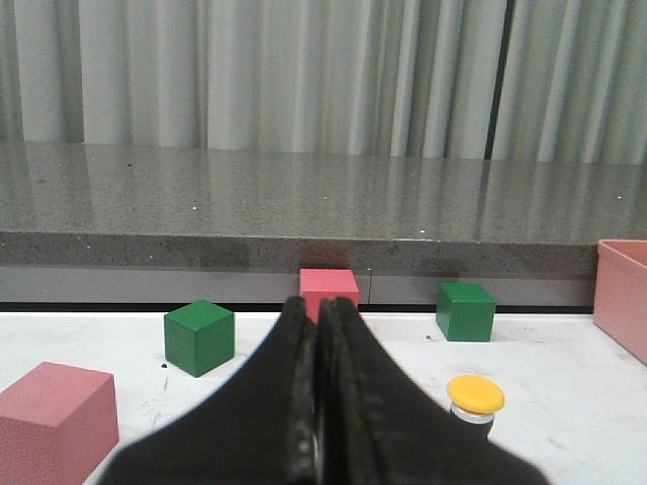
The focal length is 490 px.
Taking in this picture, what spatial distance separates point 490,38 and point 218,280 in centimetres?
89.4

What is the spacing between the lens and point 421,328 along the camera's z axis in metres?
0.571

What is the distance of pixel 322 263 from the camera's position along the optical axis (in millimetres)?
580

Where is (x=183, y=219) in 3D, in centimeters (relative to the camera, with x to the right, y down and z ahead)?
(-17.4, 0.0, 61.3)

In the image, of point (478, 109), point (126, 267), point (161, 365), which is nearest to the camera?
point (161, 365)

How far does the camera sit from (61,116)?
44.15 inches

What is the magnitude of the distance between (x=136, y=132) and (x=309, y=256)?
2.517 ft

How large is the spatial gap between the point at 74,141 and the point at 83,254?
0.716 meters

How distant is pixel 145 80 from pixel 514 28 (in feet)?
2.776

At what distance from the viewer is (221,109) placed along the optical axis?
114.3 centimetres

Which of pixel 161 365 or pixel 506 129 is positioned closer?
pixel 161 365

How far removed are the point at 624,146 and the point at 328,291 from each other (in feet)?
3.629

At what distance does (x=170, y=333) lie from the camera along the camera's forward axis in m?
0.470

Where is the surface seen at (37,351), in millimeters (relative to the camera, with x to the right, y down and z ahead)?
(-281, 129, 490)

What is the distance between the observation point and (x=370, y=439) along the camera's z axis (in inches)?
2.63

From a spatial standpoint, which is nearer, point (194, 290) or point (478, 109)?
point (194, 290)

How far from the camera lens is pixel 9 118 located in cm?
111.7

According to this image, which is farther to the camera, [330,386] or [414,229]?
[414,229]

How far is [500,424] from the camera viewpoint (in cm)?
41.6

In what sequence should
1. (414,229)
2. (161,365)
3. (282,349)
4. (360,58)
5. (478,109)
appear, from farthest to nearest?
(478,109)
(360,58)
(414,229)
(161,365)
(282,349)

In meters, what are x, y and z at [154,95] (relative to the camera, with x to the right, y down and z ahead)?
(-0.387, -0.283, 1.134)

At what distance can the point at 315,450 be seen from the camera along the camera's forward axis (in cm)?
7.0

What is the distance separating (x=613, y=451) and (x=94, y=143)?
3.594 ft
